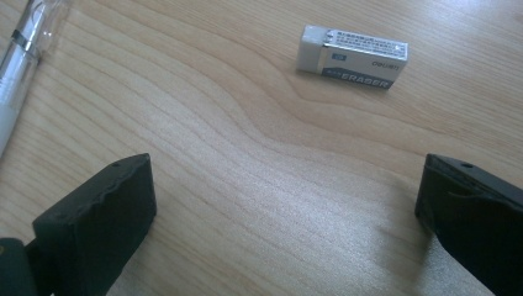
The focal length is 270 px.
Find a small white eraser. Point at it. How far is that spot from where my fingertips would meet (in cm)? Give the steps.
Where the fingertips would meet: at (282, 168), depth ~ 11.2 cm
Small white eraser: at (350, 58), depth ~ 11.0 cm
Ahead = object depth - fingertip depth = 11.0 - 11.2 = -0.2 cm
Right of the fingertips ~ 2.8 cm
Down from the fingertips ~ -4.5 cm
Distance = sqrt(ahead**2 + right**2 + down**2) = sqrt((-0.2)**2 + 2.8**2 + (-4.5)**2) = 5.3 cm
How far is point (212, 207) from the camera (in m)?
0.097
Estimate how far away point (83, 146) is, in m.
0.108
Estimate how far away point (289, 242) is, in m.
0.092
